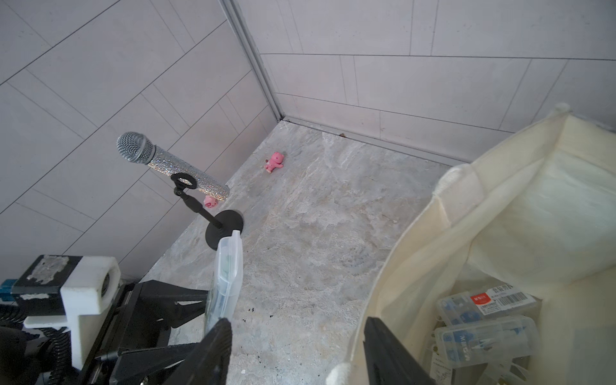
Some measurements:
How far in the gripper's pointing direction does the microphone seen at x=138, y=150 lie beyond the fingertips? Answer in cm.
About 30.7 centimetres.
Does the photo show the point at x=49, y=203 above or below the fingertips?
Above.
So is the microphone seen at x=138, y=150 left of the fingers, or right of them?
Left.
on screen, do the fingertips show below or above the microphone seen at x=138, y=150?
Below.
